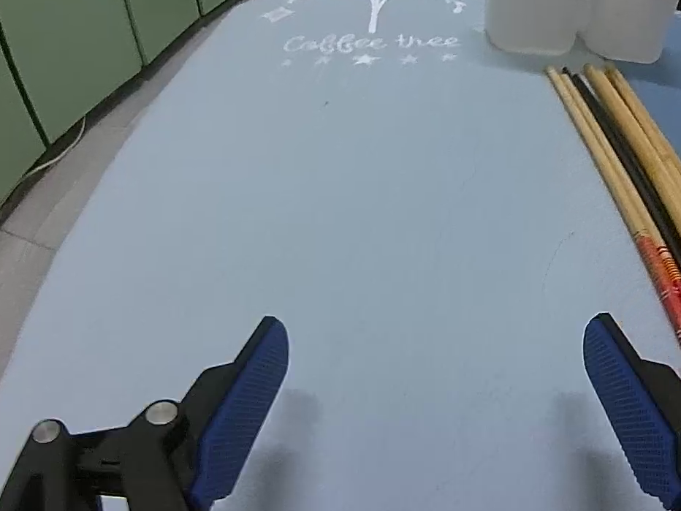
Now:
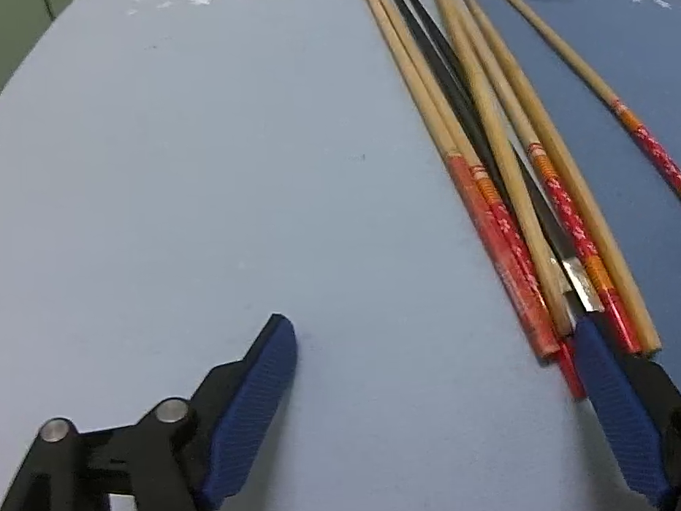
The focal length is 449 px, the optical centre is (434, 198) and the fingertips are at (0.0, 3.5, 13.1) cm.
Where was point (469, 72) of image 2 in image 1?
[646, 156]
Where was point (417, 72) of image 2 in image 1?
[605, 154]
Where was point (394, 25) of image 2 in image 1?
[579, 108]
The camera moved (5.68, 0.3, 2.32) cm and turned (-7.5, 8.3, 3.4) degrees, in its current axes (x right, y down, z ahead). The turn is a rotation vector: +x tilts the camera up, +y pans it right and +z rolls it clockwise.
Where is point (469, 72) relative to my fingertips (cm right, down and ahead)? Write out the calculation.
In image 1: (646, 156)
Lens distortion: too large to triangulate
Depth by eye ≈ 19.6 cm
Right of the camera ≈ 1.6 cm
Down from the camera ≈ -5.7 cm
Offset = (right, down, depth) − fingertips = (1.6, -5.7, 19.6) − (0.0, 3.5, 13.1) = (1.6, -9.2, 6.5) cm
Is that point where the fingertips would close? no
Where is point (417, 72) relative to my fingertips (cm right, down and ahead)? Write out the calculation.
In image 1: (605, 154)
Lens distortion: too large to triangulate
Depth by eye ≈ 19.9 cm
Right of the camera = (x − centre x) × depth / focal length = (417 − 434) × 19.9 / 449 = -0.8 cm
Down from the camera = (y − centre y) × depth / focal length = (72 − 198) × 19.9 / 449 = -5.6 cm
Offset = (right, down, depth) − fingertips = (-0.8, -5.6, 19.9) − (0.0, 3.5, 13.1) = (-0.8, -9.1, 6.8) cm
Is that point where the fingertips would close? no
